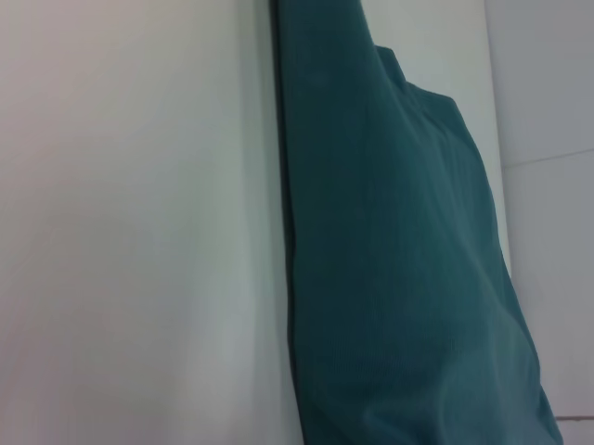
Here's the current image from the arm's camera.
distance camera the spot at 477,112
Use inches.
29.0 inches
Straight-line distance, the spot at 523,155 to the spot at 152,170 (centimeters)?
84.8 centimeters
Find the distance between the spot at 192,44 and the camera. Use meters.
0.170 meters
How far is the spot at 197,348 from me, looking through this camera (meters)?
0.149 meters
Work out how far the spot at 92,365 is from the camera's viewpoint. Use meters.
0.119 meters
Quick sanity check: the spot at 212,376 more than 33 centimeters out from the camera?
No
